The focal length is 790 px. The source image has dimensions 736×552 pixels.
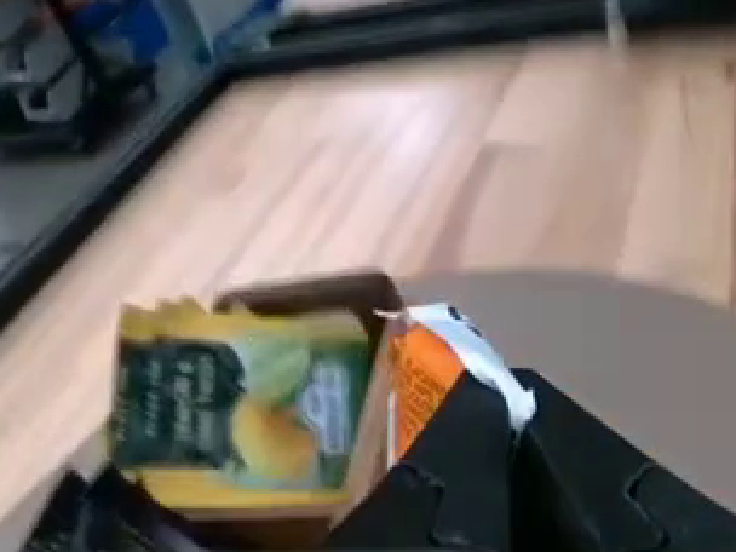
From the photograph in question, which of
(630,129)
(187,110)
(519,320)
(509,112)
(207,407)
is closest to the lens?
(207,407)

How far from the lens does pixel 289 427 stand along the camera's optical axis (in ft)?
0.832

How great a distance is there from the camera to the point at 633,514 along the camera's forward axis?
0.064 meters

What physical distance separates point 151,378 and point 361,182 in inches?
8.88

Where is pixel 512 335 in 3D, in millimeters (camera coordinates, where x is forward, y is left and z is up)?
(313, -58, -24)

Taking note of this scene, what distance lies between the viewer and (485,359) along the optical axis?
0.105m

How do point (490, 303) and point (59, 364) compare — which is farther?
point (59, 364)

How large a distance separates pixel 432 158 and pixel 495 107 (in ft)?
0.176

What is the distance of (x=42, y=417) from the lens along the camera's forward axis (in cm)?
38.8

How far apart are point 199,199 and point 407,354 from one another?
1.311 feet

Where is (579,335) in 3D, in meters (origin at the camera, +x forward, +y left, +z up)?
(0.299, -0.083, -0.023)

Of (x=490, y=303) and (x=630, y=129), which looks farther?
(x=630, y=129)

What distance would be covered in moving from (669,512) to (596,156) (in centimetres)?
34.4

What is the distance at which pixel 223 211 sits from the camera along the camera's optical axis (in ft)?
1.569

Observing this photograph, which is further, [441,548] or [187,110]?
[187,110]

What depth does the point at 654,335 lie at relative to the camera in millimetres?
286

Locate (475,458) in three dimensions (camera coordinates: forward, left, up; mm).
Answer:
(77, -11, -18)

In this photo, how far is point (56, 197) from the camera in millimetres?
2742

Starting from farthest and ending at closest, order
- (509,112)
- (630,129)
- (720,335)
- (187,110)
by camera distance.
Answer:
(187,110)
(509,112)
(630,129)
(720,335)

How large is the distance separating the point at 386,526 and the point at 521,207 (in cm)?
32.7

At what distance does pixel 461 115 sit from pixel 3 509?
0.312m

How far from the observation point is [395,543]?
0.061m

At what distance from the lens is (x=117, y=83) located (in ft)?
9.910
